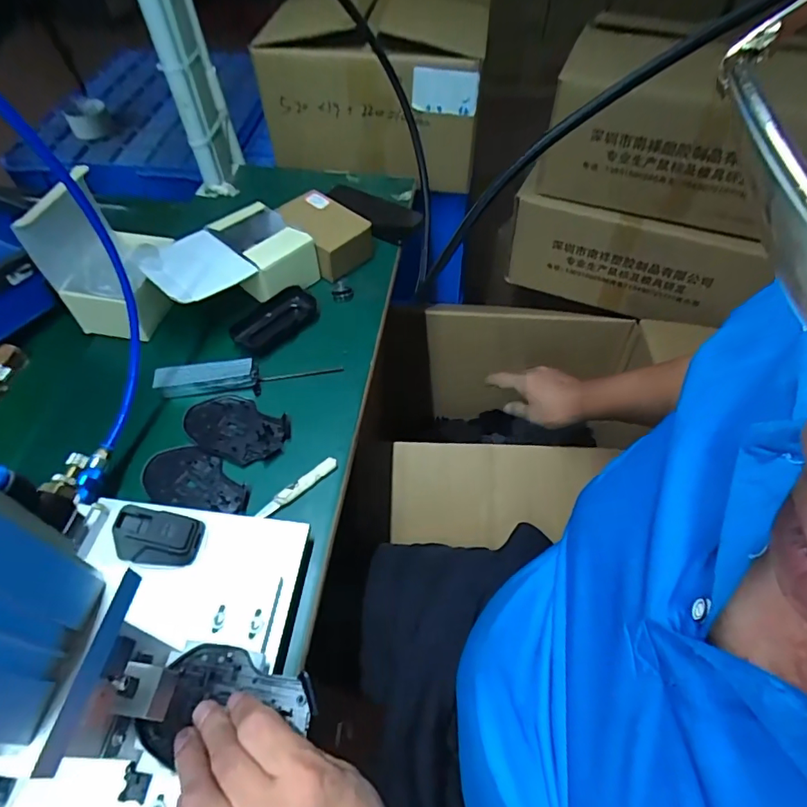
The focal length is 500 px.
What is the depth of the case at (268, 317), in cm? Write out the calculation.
Edge pixels: (238, 346), (314, 297)
Real size ≈ 11.2 cm
Size in pixels = √((314 - 238)² + (346 - 297)²) = 90 px
Distance = focal length · real size / size in pixels = 500 · 11.2 / 90 = 62.2 cm
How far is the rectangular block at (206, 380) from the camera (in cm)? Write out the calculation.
Edge pixels: (152, 382), (258, 374)
Real size ≈ 11.8 cm
Size in pixels = √((258 - 152)² + (382 - 374)²) = 106 px
Distance = focal length · real size / size in pixels = 500 · 11.8 / 106 = 55.7 cm
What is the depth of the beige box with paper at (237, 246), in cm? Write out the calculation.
Edge pixels: (160, 291), (308, 234)
Real size ≈ 20.1 cm
Size in pixels = √((308 - 160)² + (291 - 234)²) = 159 px
Distance = focal length · real size / size in pixels = 500 · 20.1 / 159 = 63.2 cm
